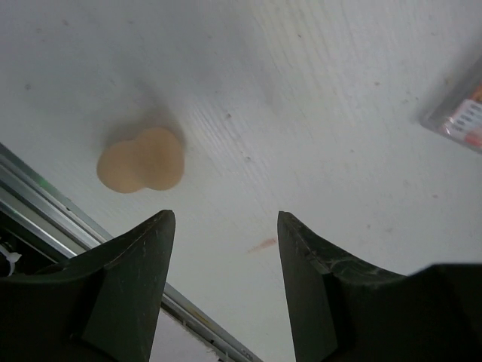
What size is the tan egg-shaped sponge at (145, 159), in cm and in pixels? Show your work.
Physical span: about 5.3 cm
Edges: (98, 164), (183, 156)
Span in pixels = sqrt((183 - 98)^2 + (164 - 156)^2) = 85 px
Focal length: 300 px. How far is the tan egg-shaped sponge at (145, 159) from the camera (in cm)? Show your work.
Depth = focal length * physical span / span in pixels = 300 * 5.3 / 85 = 18.7 cm
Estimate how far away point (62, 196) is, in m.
0.220
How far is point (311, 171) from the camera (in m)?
0.214
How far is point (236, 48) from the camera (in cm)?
16.4
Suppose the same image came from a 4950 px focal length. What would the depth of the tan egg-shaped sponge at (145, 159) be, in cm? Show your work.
Depth = focal length * physical span / span in pixels = 4950 * 5.3 / 85 = 308.6 cm
